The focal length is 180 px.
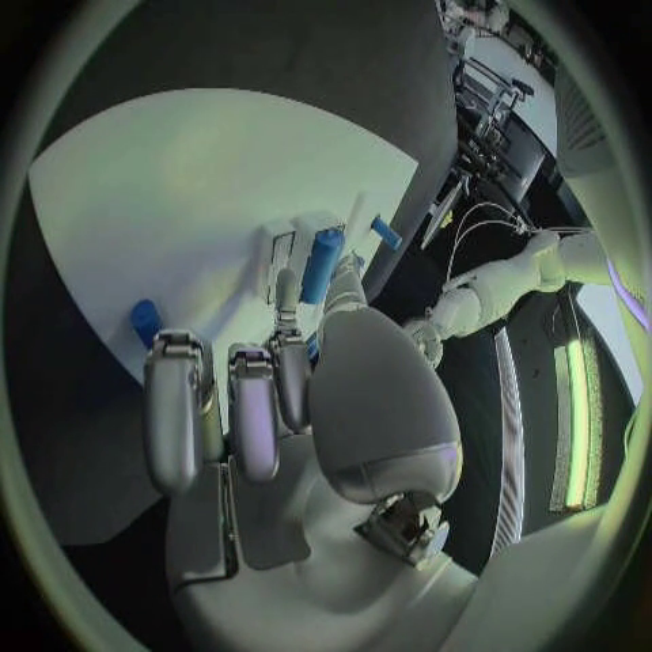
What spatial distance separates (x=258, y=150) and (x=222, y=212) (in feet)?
0.110

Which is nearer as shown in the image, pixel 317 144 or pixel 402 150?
pixel 317 144

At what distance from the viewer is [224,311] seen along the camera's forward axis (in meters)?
0.132

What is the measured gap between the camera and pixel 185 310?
99 millimetres

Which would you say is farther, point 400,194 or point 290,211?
point 400,194

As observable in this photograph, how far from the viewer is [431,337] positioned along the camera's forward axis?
1.192 feet

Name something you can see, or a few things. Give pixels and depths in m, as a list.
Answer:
- cylinder (321, 265): 0.145 m

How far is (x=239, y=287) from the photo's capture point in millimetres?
130

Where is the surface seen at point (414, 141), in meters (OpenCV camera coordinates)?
(0.131, -0.204, 0.185)

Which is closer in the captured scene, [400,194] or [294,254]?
[294,254]

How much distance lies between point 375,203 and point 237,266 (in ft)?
0.592

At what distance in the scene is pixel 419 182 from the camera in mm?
299

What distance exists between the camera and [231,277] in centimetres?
11.8

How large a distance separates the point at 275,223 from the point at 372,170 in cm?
12.2

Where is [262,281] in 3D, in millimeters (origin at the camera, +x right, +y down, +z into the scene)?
(-47, -28, 140)

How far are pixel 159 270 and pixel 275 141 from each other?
83 mm

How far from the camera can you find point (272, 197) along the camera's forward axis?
10.4cm

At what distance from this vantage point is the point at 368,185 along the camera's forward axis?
0.173m
